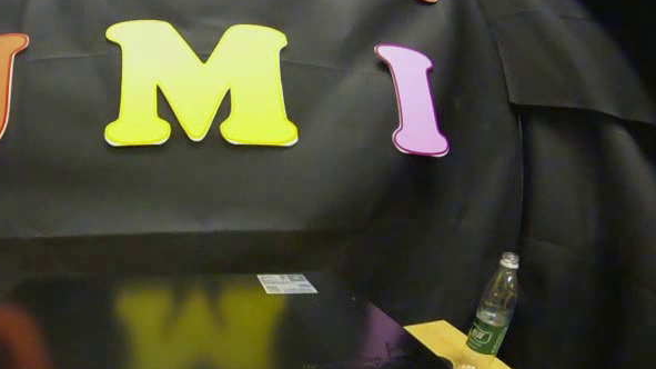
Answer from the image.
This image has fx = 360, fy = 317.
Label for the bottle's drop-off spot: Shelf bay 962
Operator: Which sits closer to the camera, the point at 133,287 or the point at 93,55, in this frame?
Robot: The point at 133,287.
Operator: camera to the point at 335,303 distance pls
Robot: 254 millimeters.
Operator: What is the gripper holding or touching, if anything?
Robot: I can't tell, because no gripper is clearly visible in the photo.
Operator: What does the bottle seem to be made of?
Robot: Clear plastic or glass
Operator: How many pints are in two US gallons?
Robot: 16 pints
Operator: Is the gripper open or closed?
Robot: Can't tell from this photo
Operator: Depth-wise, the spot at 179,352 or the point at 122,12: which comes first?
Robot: The spot at 179,352.
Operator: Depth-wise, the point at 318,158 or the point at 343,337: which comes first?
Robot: The point at 343,337.
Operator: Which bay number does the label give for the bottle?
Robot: The label gives bay number 962.
